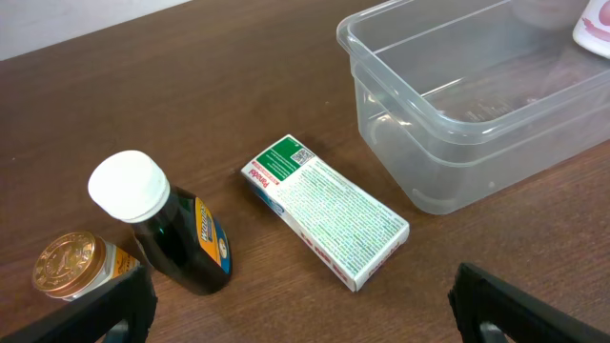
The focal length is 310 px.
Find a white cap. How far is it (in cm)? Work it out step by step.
Location: (128, 180)
Endpoints: (103, 161), (155, 212)
Apparent size = √((155 − 103)² + (212 − 161)²) = 73 px
True size ≈ 3.5 cm
Distance = focal length × true size ÷ apparent size = 310 × 3.5 ÷ 73 = 14.9 cm
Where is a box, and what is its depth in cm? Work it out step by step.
Location: (350, 229)
Endpoints: (296, 233), (349, 181)
Apparent size = √((349 − 296)² + (233 − 181)²) = 74 px
True size ≈ 5.2 cm
Distance = focal length × true size ÷ apparent size = 310 × 5.2 ÷ 74 = 21.8 cm
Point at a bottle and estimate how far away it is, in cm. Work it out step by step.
Location: (181, 237)
Endpoints: (140, 244), (194, 195)
Apparent size = √((194 − 140)² + (244 − 195)²) = 73 px
True size ≈ 4.0 cm
Distance = focal length × true size ÷ apparent size = 310 × 4.0 ÷ 73 = 17.0 cm
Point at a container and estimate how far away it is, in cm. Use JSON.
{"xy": [81, 261], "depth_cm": 18.3}
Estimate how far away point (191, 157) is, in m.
0.296
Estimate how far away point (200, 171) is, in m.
0.284
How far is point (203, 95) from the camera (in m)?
0.352
